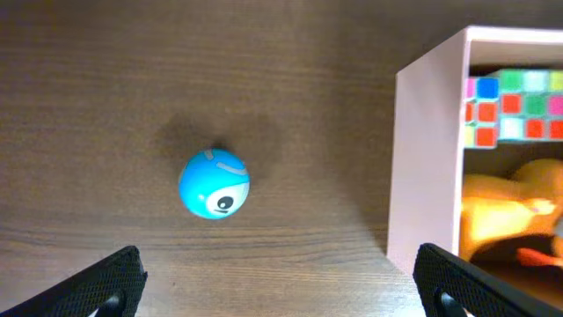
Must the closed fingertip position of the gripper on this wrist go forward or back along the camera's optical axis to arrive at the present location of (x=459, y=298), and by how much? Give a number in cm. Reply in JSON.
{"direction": "back", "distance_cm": 2.1}

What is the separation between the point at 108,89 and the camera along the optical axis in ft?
0.92

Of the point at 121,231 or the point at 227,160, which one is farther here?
the point at 121,231

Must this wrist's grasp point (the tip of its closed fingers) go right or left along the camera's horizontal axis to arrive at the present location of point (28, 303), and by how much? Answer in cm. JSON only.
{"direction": "left", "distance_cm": 5.3}

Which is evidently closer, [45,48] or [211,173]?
[211,173]

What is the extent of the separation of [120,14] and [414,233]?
33.7 centimetres

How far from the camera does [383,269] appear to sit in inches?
11.22

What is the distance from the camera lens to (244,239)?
282 millimetres

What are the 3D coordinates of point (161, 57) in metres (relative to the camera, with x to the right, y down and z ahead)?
(-0.119, -0.100, 0.280)

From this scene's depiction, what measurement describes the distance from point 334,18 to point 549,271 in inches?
11.55

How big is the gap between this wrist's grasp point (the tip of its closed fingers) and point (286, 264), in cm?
20.1

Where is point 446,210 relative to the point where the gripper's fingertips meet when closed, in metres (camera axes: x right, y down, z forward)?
(0.109, 0.000, 0.092)

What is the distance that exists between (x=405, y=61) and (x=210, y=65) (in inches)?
7.67

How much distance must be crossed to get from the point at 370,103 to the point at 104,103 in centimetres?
26.4

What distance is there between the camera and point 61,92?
10.97 inches

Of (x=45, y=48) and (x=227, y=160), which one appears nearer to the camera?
(x=227, y=160)

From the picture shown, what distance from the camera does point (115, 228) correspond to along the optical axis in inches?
11.03

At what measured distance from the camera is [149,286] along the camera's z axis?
0.921ft

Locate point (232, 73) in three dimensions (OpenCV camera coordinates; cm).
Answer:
(-4.9, -8.5, 28.1)

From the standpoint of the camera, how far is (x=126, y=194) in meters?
0.28

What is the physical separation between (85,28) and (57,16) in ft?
0.10

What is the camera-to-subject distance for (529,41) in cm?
18.8

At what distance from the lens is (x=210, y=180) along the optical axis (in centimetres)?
22.3

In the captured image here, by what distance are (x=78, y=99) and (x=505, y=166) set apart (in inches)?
16.90

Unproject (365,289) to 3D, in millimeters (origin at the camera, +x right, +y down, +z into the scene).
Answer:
(83, 130, 285)
